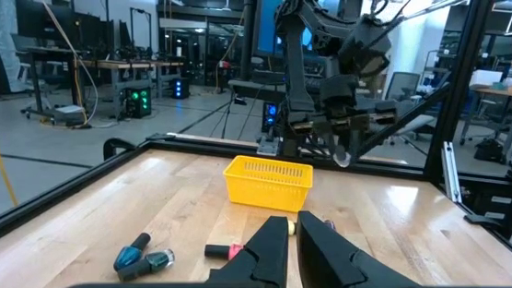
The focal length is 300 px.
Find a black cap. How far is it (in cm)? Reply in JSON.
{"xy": [216, 250], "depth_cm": 37.7}
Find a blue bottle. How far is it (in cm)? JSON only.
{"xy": [130, 254], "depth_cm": 34.7}
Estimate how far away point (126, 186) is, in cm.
54.7
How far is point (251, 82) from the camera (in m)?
1.308
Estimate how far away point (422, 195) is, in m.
0.648
